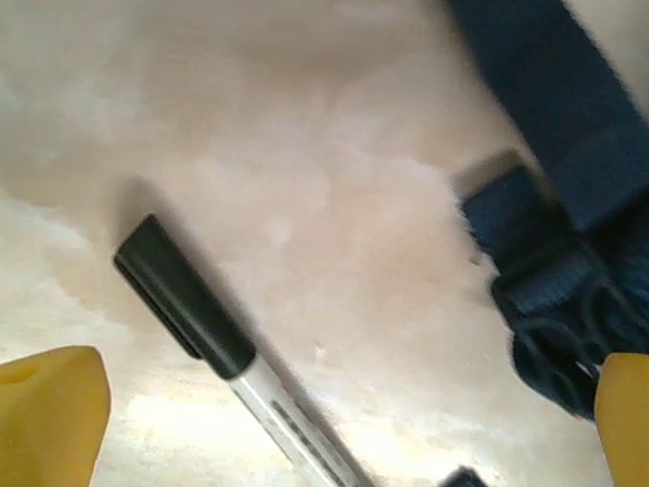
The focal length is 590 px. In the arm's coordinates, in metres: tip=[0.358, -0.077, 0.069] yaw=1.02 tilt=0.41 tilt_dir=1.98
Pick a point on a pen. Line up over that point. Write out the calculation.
Pen: pixel (200, 319)
Spot straight below the gripper: (299, 280)
Offset right in the image ≈ -0.024 m
Offset up in the image ≈ -0.004 m
Image right, in the arm's axes = (cos(yaw), sin(yaw)) = (cos(1.02), sin(1.02)) = (0.523, 0.852)
Image up, in the arm's axes = (-sin(yaw), cos(yaw)) = (-0.852, 0.523)
Move = offset right × image right + offset up × image up = -0.024 × (0.523, 0.852) + (-0.004) × (-0.852, 0.523) = (-0.009, -0.023) m
Target = tip + move = (0.358, -0.077) + (-0.009, -0.023) = (0.349, -0.100) m
Distance to move = √((-0.009)² + (-0.023)²) = 0.025 m
Already lined up (within 0.02 m)? 0.025 ≥ 0.02, so no
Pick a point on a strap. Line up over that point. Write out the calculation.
Strap: pixel (521, 27)
Spot straight below the gripper: (299, 280)
Offset right in the image ≈ 0.049 m
Offset up in the image ≈ 0.061 m
Image right, in the arm's axes = (cos(yaw), sin(yaw)) = (cos(1.02), sin(1.02)) = (0.523, 0.852)
Image up, in the arm's axes = (-sin(yaw), cos(yaw)) = (-0.852, 0.523)
Move = offset right × image right + offset up × image up = 0.049 × (0.523, 0.852) + 0.061 × (-0.852, 0.523) = (-0.026, 0.074) m
Target = tip + move = (0.358, -0.077) + (-0.026, 0.074) = (0.332, -0.003) m
Distance to move = √((-0.026)² + 0.074²) = 0.078 m
Already lined up (within 0.02 m)? 0.078 ≥ 0.02, so no
